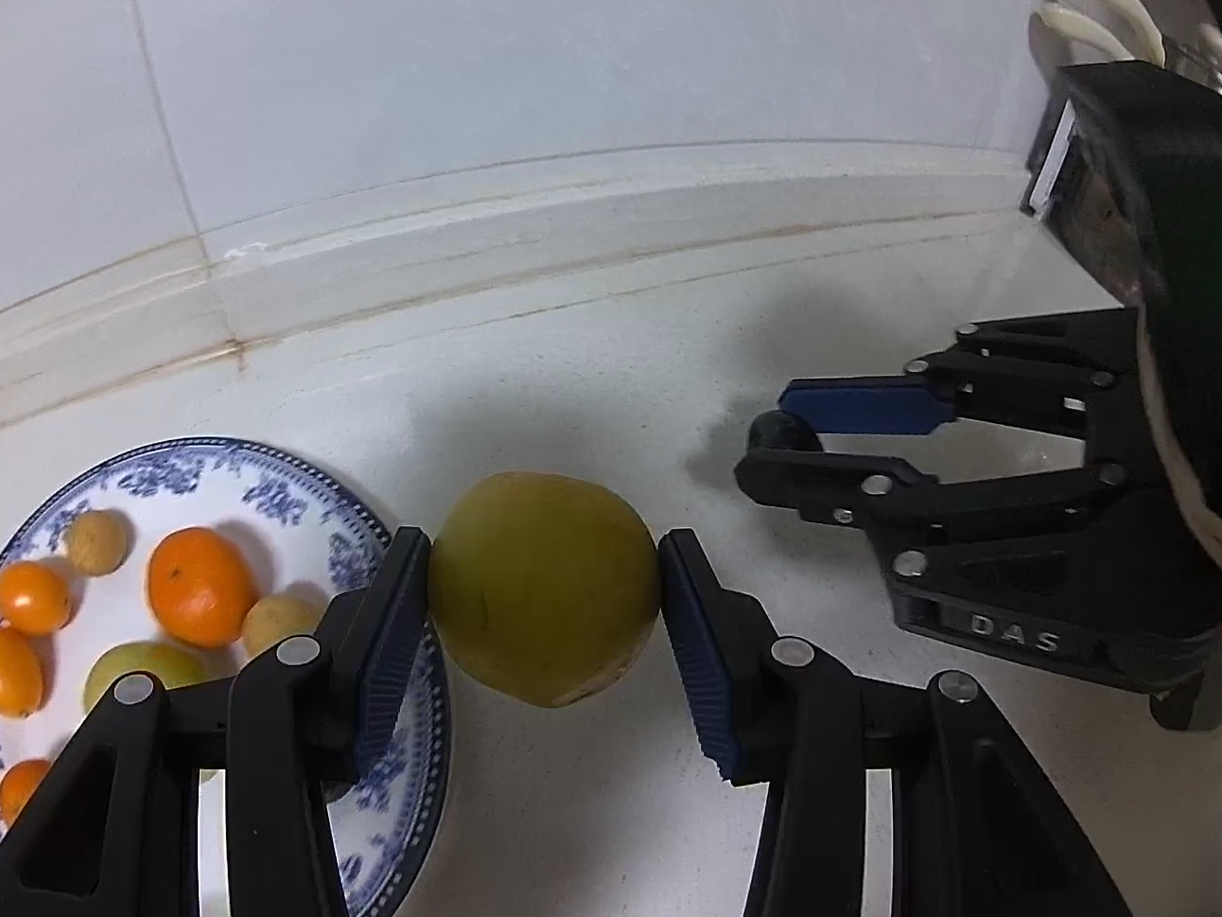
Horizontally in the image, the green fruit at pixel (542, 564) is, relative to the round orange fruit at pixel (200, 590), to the right.
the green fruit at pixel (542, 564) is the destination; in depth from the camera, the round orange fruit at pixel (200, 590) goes closer
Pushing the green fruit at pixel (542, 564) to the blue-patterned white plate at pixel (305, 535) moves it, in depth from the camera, farther
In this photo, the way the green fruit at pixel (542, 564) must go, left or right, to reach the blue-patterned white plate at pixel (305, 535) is left.
